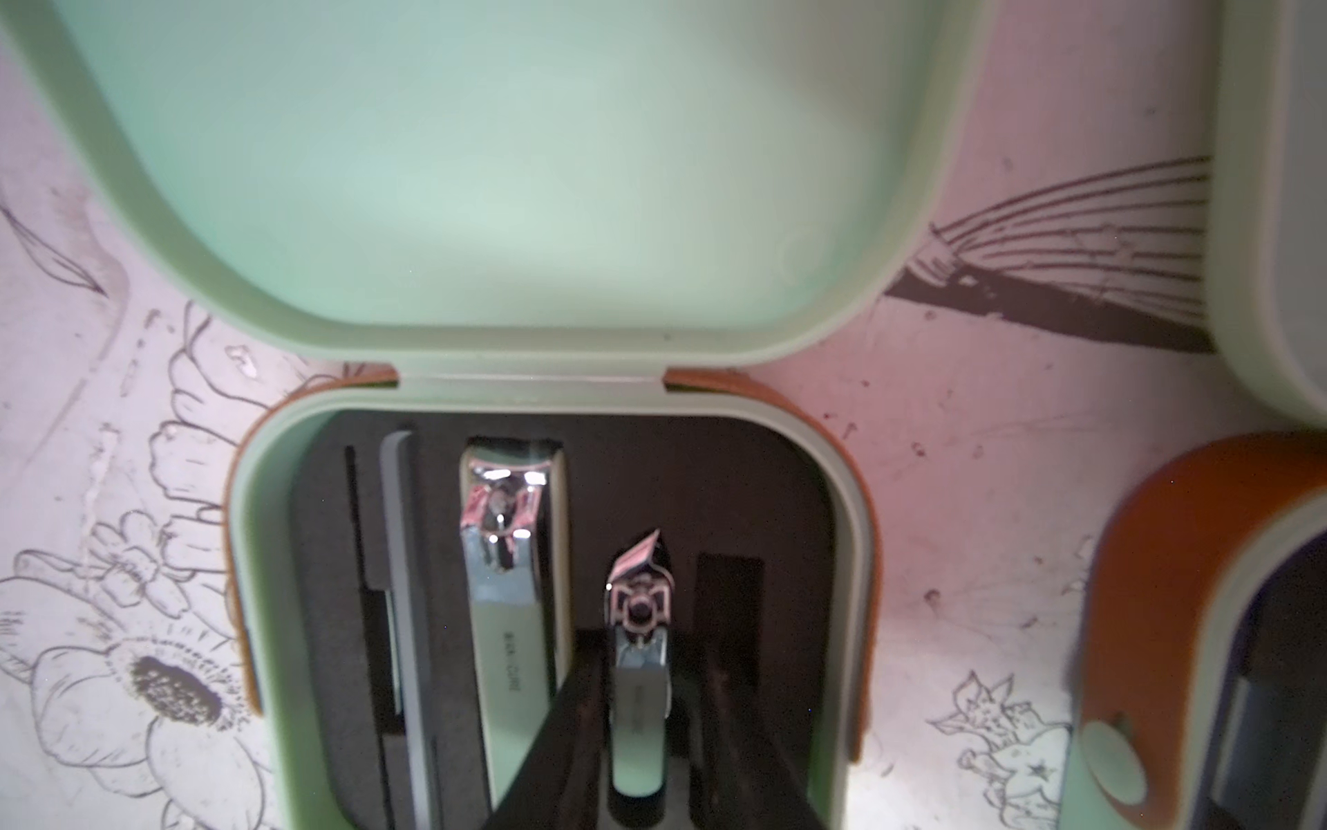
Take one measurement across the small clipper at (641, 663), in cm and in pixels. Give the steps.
Actual size ≈ 1.1 cm
Edges: (612, 662), (669, 664)
Size in pixels = √((669 − 612)² + (664 − 662)²) = 57 px
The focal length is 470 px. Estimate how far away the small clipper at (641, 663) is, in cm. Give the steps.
Depth = focal length × actual size ÷ size in pixels = 470 × 1.1 ÷ 57 = 9.1 cm
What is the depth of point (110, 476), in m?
0.10
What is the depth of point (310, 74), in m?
0.06
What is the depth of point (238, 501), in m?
0.08
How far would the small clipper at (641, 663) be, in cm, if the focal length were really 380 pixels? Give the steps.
Depth = focal length × actual size ÷ size in pixels = 380 × 1.1 ÷ 57 = 7.3 cm
